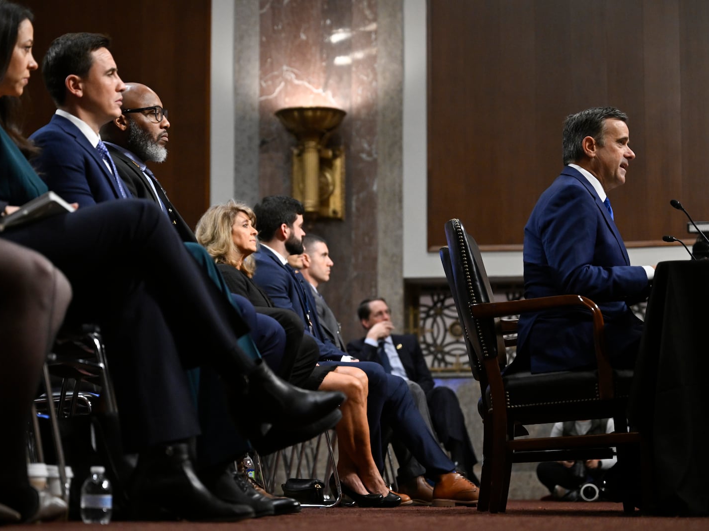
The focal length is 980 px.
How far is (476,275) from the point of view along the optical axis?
119 inches

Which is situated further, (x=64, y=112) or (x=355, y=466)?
(x=355, y=466)

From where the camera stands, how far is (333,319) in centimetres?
525

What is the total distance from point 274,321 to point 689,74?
4.36 metres

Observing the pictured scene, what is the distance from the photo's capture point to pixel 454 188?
6.81 metres

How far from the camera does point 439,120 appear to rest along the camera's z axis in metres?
6.85

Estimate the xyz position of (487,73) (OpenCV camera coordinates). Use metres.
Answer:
(0.92, -1.33, 6.82)

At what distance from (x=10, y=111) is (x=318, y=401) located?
1030 millimetres

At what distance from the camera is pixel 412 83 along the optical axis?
22.5ft

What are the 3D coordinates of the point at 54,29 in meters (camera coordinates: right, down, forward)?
(-2.16, -1.70, 7.03)

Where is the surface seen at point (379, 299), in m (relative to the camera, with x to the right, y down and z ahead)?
(0.17, 0.22, 6.42)

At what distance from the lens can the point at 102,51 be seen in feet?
9.75

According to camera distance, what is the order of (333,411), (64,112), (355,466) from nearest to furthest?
(333,411) → (64,112) → (355,466)

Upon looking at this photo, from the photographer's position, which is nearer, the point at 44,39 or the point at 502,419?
the point at 502,419

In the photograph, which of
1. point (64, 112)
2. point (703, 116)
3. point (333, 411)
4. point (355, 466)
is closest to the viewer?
point (333, 411)

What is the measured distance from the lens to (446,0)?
6892 millimetres

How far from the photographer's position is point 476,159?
680 centimetres

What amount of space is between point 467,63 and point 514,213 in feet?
3.59

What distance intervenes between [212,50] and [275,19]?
0.50 m

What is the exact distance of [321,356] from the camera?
4210 mm

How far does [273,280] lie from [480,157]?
9.57 feet

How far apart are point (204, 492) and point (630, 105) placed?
5.33m

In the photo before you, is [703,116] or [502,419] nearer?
[502,419]
